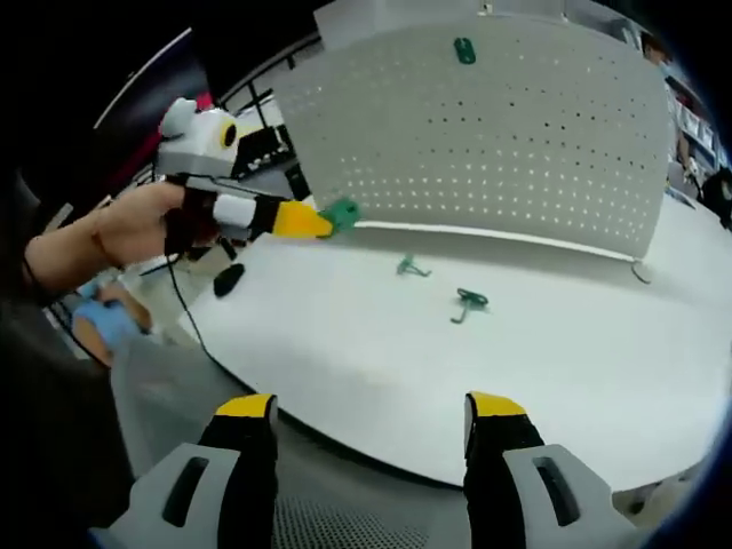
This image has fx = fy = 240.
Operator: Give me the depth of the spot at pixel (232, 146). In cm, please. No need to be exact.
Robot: 18
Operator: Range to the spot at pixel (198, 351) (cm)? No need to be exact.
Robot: 36
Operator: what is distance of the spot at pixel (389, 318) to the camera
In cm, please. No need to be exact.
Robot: 32
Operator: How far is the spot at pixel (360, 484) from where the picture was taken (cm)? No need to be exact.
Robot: 17
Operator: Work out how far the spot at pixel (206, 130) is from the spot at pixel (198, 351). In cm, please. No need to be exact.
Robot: 39
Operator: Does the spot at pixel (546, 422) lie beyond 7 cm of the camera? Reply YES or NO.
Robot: YES
